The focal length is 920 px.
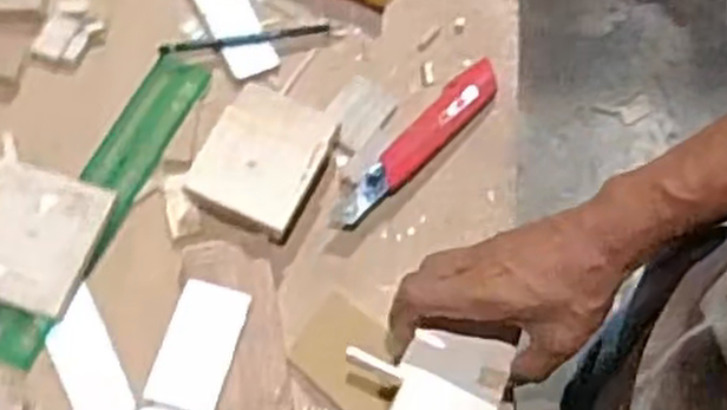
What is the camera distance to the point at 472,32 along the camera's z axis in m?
0.741

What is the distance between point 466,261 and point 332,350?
0.131 metres

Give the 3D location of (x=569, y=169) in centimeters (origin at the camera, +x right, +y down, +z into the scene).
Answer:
(34.1, -5.9, 150.6)

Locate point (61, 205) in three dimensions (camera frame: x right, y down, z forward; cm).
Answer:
(-21.3, 0.0, 67.6)

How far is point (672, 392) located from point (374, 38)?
0.429 metres

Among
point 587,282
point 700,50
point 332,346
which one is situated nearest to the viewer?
point 587,282

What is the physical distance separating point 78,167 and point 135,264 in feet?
0.317

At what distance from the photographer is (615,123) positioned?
1.555 meters

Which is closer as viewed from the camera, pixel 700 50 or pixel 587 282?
pixel 587 282

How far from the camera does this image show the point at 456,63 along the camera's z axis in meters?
0.728

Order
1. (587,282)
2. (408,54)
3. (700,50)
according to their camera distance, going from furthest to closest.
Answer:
(700,50)
(408,54)
(587,282)

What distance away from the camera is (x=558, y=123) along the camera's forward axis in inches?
61.19

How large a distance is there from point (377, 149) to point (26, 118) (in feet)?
0.872

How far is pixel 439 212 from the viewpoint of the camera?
2.250 ft

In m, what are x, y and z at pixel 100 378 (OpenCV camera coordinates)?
(-0.175, 0.116, 0.637)

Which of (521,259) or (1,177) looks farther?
(1,177)

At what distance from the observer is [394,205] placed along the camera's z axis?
0.681 m

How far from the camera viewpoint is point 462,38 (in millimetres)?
738

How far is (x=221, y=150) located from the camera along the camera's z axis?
0.657m

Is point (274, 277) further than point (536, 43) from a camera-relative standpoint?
No

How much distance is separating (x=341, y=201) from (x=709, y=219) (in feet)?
0.913

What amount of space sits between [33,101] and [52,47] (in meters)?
0.045

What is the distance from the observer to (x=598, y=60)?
5.281 feet
